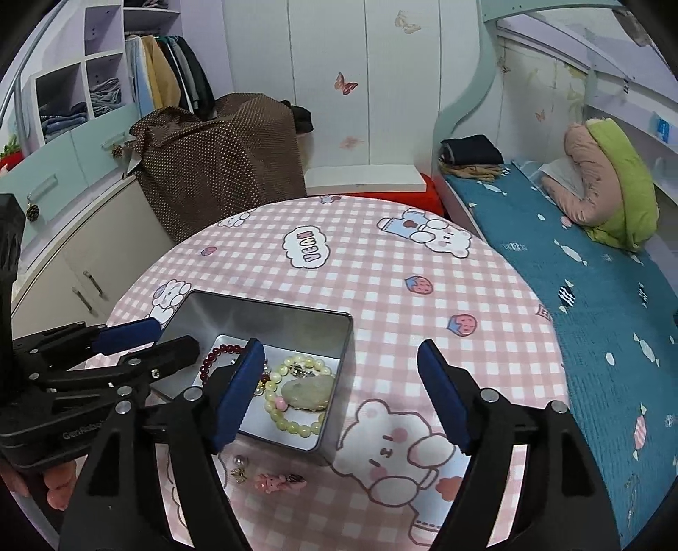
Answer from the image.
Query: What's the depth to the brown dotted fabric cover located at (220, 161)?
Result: It's about 69 cm away.
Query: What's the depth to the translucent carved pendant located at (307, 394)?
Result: It's about 18 cm away.
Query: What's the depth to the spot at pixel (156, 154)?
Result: It's about 68 cm away.
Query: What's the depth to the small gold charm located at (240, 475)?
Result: It's about 15 cm away.
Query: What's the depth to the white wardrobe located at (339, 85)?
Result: It's about 113 cm away.
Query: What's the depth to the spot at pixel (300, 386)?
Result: It's about 19 cm away.
